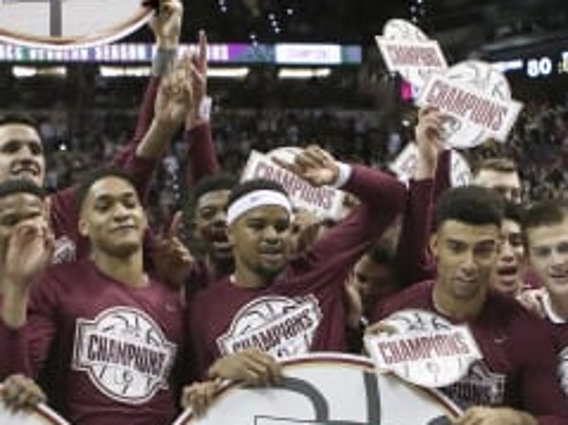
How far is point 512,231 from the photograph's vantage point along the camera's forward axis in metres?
4.08

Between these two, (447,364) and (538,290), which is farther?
(538,290)

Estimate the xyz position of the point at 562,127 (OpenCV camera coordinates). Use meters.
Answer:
(5.61, -1.71, 25.82)

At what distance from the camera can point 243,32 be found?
3169cm

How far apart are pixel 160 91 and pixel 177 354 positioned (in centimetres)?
88

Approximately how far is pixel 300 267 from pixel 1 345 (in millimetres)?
1071

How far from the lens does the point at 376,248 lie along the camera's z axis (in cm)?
446

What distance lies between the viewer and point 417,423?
3.34 metres

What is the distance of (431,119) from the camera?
4252 millimetres

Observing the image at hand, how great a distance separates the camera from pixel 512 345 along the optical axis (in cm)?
360

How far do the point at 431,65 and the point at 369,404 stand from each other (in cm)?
182

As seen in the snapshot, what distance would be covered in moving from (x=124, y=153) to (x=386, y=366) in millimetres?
1440

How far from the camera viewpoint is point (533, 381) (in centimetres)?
358

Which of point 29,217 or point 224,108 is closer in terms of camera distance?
point 29,217

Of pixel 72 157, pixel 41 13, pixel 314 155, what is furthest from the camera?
pixel 72 157

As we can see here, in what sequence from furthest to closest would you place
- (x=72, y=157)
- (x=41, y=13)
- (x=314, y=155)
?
1. (x=72, y=157)
2. (x=314, y=155)
3. (x=41, y=13)

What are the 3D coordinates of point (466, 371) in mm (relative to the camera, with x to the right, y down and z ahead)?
(496, 430, 3415)

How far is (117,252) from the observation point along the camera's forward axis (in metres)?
3.62

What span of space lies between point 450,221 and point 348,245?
19.9 inches

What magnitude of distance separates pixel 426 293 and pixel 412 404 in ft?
1.51

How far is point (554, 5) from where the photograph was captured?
29.0 meters

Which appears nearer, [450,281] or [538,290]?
[450,281]

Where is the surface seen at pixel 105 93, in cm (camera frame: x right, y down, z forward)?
(-423, -280, 3074)
